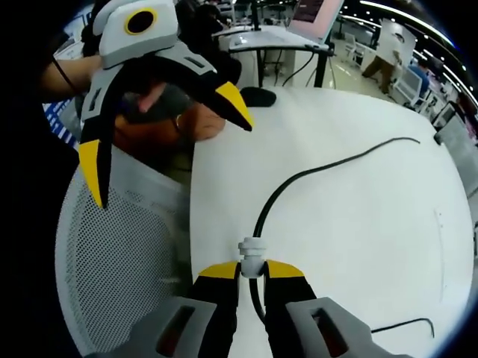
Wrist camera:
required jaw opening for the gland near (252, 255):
1.7 centimeters.
